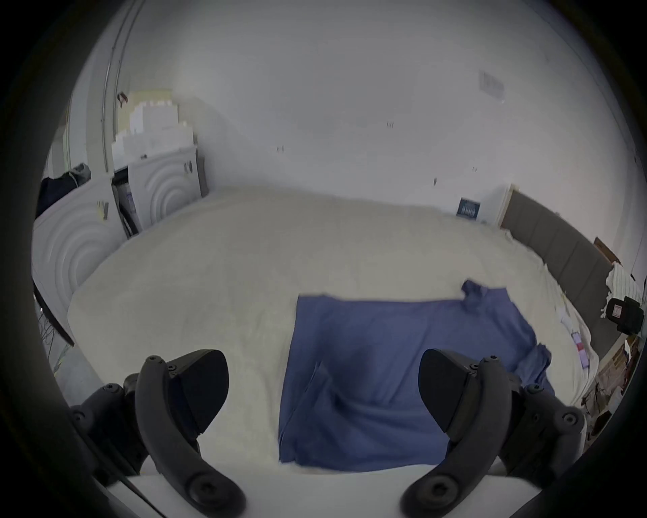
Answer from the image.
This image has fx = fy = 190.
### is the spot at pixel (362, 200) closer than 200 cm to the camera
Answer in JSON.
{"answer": true}

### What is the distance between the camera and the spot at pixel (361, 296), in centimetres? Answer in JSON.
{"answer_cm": 43.0}

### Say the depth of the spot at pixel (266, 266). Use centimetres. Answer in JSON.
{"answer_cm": 49.5}

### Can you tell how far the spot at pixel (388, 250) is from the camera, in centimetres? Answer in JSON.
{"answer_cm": 60.1}

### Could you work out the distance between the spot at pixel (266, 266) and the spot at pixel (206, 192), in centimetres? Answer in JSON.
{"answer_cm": 121.9}

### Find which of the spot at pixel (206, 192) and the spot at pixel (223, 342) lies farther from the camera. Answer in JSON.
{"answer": "spot at pixel (206, 192)"}

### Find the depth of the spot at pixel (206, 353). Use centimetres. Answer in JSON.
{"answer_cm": 7.2}

